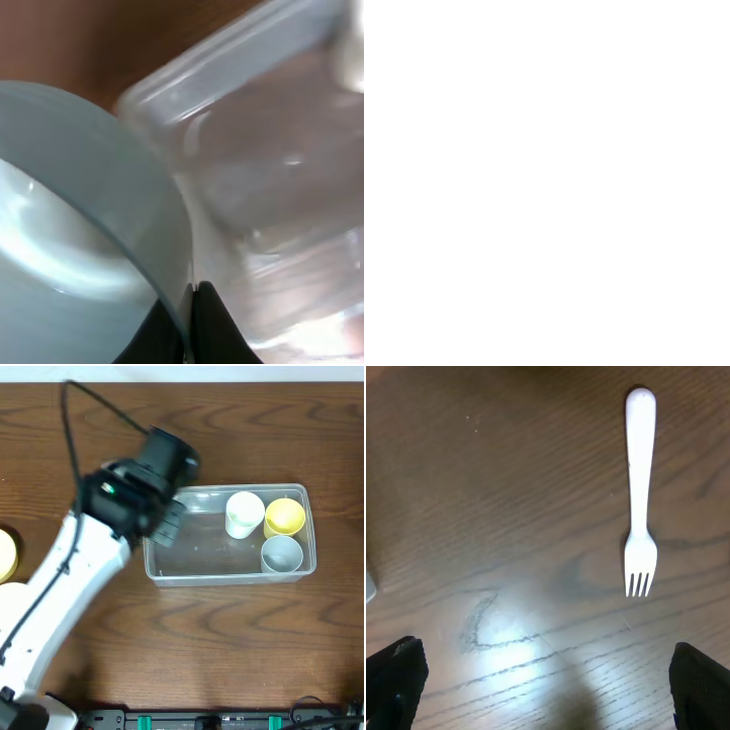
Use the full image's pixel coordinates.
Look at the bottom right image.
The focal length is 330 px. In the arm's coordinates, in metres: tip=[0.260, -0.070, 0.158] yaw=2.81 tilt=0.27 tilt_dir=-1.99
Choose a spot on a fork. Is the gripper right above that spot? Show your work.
Fork: pixel (639, 486)
Spot straight below the gripper: (538, 557)
Offset right in the image: about 0.077 m
Offset up in the image: about 0.056 m
Image right, in the arm's axes = (cos(yaw), sin(yaw)) = (cos(2.81), sin(2.81)) = (-0.946, 0.326)
Image up, in the arm's axes = (-sin(yaw), cos(yaw)) = (-0.326, -0.946)
Move = offset right * image right + offset up * image up = 0.077 * (-0.946, 0.326) + 0.056 * (-0.326, -0.946) = (-0.091, -0.028) m
New position = tip + move = (0.260, -0.070) + (-0.091, -0.028) = (0.169, -0.098) m
Length of the move = sqrt((-0.091)^2 + (-0.028)^2) = 0.095 m
Lined up (within 0.02 m)? 0.095 >= 0.02, so no
